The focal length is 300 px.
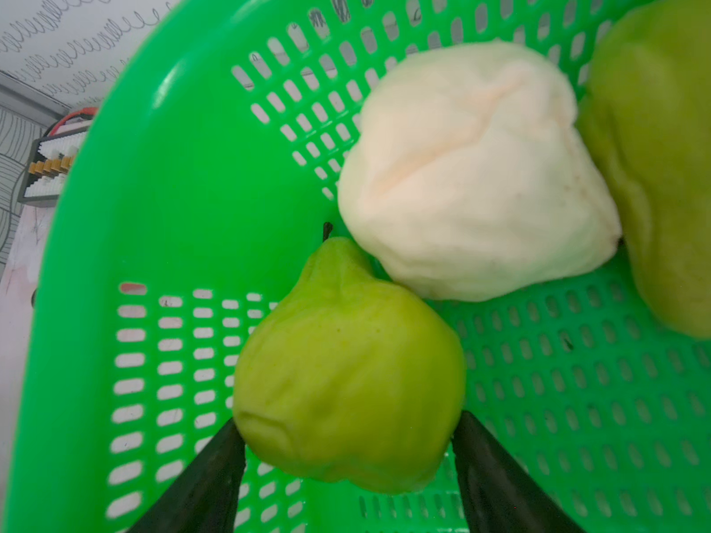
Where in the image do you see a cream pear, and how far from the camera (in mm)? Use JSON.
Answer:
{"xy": [473, 175], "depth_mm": 72}

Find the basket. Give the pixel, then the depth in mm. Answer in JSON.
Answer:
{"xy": [154, 231], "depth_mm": 103}

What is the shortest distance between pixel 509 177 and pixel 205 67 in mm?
91

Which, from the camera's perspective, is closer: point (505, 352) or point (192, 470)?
point (192, 470)

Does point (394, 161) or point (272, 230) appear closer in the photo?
point (394, 161)

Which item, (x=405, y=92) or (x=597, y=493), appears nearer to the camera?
(x=405, y=92)

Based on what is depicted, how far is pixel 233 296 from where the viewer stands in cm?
12.8

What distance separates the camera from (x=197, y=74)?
8.9 centimetres

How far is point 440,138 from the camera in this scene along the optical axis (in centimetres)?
7.4

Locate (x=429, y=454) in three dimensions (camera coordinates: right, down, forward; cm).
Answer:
(1.9, 4.6, 8.0)

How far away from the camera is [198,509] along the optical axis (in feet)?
0.216

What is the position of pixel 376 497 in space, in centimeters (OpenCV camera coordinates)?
(0.9, 9.1, 12.8)

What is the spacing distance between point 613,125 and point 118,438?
0.157 metres

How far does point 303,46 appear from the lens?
3.53 inches

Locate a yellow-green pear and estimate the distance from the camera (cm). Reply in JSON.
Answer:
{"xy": [348, 383], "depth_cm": 7.4}

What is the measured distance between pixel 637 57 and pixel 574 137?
2.0 cm

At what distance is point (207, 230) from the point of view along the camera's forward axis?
117mm

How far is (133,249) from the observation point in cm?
9.9

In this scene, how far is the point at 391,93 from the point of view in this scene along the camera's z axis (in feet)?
0.260

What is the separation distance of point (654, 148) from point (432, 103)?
54mm
